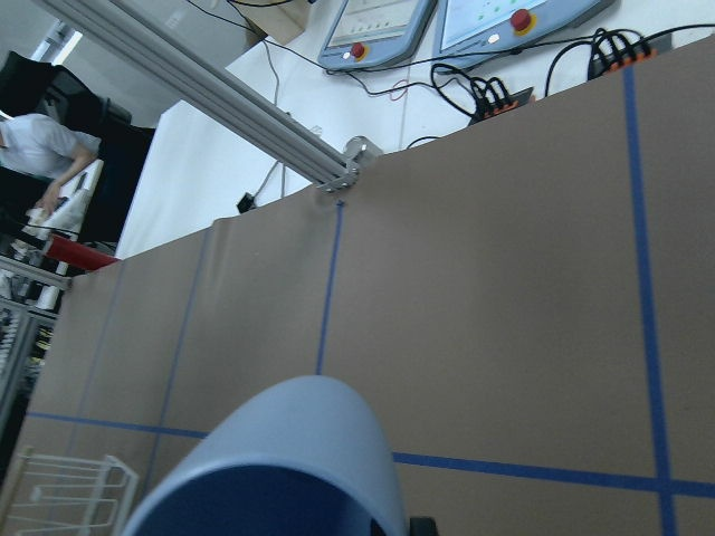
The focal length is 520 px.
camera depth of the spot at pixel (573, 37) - 28 inches
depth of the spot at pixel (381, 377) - 24 inches
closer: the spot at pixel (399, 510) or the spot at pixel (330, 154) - The spot at pixel (399, 510)
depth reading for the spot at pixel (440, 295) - 23 inches
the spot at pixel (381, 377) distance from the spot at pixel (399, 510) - 18 inches
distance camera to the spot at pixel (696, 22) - 23 inches
